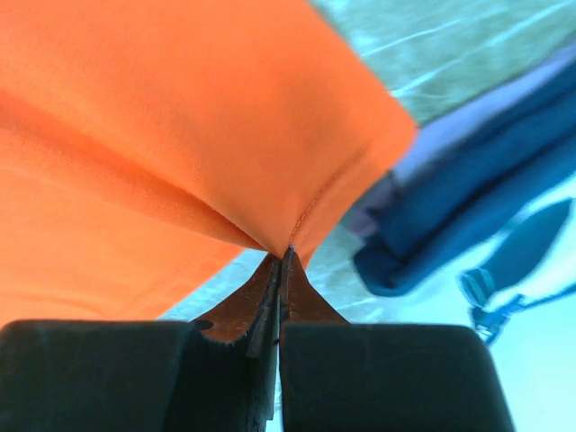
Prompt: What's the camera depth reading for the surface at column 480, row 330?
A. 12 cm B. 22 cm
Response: B. 22 cm

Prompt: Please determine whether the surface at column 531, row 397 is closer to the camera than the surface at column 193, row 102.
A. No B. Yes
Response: A. No

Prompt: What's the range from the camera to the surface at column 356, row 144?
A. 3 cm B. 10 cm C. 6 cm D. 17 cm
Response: D. 17 cm

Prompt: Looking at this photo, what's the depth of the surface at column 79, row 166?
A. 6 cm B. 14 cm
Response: B. 14 cm

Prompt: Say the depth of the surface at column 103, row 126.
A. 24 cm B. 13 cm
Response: B. 13 cm

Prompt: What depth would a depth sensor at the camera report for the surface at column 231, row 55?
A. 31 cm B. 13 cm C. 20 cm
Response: B. 13 cm

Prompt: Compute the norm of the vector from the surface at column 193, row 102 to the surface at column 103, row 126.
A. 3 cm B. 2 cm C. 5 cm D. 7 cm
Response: A. 3 cm

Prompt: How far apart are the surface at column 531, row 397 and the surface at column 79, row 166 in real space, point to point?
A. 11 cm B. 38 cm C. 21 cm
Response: B. 38 cm

